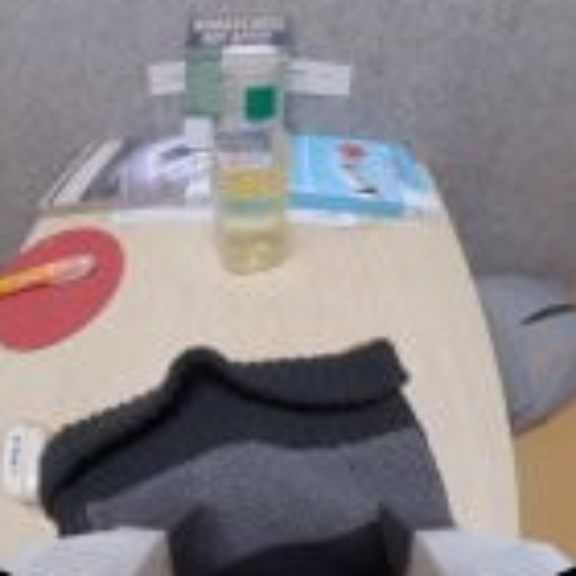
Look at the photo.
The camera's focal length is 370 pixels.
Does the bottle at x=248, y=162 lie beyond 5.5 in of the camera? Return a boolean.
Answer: true
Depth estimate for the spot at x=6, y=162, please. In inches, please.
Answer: approx. 19.9 in
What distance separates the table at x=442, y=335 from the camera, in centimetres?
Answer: approx. 29.8 cm
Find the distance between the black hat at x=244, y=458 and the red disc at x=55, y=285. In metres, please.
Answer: approx. 0.273 m
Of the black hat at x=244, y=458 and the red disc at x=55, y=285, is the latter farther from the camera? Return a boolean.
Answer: true
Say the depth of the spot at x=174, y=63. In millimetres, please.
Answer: approx. 435 mm
